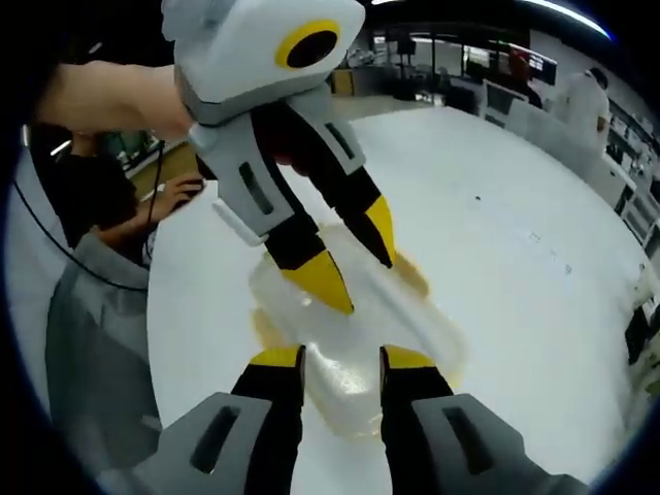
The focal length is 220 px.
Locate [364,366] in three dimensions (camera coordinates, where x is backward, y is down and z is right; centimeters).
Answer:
(-18.6, 10.9, 2.4)

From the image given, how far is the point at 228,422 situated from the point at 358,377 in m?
0.160

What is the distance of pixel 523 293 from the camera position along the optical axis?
200mm

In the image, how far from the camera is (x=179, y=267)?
30.0cm

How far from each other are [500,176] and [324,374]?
1.615 feet

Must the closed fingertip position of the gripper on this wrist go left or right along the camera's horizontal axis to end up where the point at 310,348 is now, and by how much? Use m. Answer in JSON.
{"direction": "left", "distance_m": 0.039}

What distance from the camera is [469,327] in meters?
0.192

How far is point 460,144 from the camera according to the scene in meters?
0.465

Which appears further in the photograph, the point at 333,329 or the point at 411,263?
the point at 411,263

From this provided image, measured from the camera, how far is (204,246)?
322 mm

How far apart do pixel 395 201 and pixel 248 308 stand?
10.35 inches

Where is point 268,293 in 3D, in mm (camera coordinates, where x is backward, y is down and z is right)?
(-251, 51, -85)

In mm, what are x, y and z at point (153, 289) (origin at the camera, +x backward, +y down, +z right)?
(-277, 67, -326)

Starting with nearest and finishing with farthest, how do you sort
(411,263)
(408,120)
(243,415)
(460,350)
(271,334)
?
(243,415) → (460,350) → (271,334) → (411,263) → (408,120)

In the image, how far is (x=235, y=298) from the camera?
0.252m

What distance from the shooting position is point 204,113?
6.3cm

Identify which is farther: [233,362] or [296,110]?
[233,362]

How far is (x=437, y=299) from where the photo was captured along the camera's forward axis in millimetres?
219

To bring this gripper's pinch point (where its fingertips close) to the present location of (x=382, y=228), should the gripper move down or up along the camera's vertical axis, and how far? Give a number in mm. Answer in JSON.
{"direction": "up", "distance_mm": 70}

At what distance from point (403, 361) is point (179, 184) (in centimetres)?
58.4

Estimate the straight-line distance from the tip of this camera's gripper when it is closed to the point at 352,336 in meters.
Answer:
0.085

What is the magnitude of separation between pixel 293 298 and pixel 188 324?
157mm

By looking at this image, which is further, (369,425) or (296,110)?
(369,425)

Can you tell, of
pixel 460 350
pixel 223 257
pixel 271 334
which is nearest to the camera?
pixel 460 350

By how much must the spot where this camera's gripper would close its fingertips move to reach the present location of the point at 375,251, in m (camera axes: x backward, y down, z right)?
(-0.022, -0.056, 0.014)

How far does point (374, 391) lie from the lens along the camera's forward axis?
0.169 meters

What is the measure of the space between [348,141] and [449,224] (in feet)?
0.750
